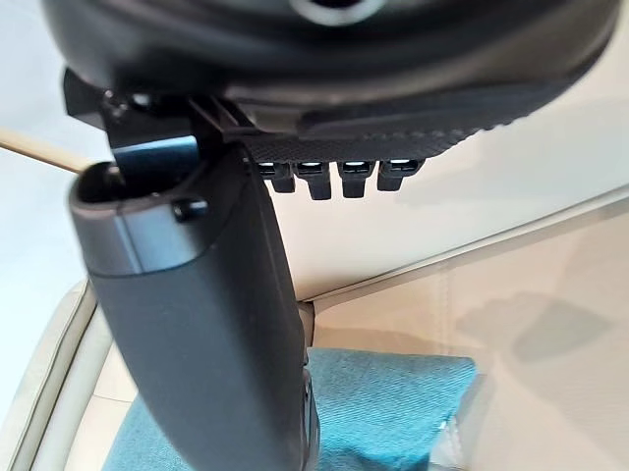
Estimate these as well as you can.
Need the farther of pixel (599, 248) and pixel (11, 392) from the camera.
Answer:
Pixel (11, 392).
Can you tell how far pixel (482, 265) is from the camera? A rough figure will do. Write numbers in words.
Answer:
Twenty-seven centimetres.
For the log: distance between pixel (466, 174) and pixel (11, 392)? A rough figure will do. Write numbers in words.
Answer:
Sixty-nine centimetres.
